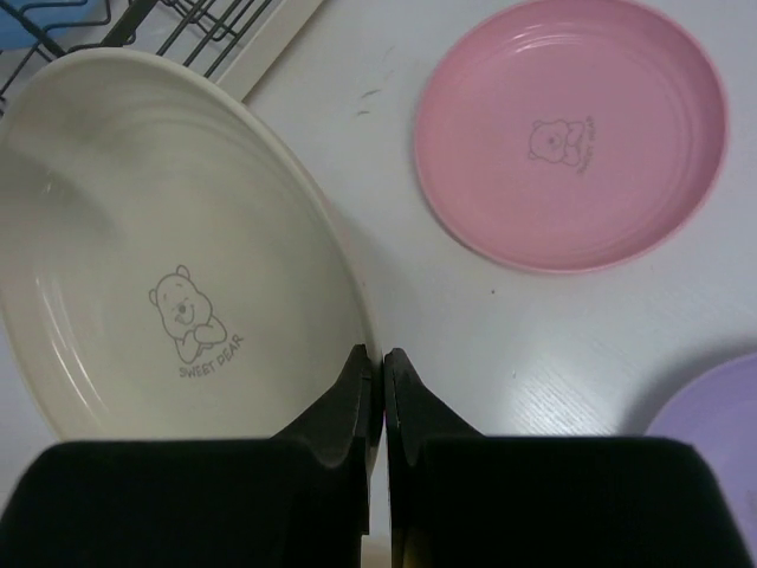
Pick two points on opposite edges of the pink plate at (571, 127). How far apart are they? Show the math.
Actual span ~ 20.2 cm
Edges: (415, 136), (726, 136)
Span in the image = 726 - 415 = 311 px
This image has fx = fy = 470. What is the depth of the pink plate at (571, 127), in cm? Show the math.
Depth = focal length * actual span / span in the image = 470 * 20.2 / 311 = 30.5 cm
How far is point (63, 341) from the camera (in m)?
0.210
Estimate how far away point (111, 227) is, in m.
0.195
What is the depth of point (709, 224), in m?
0.302
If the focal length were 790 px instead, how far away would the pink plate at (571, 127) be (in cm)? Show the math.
Depth = focal length * actual span / span in the image = 790 * 20.2 / 311 = 51.3 cm
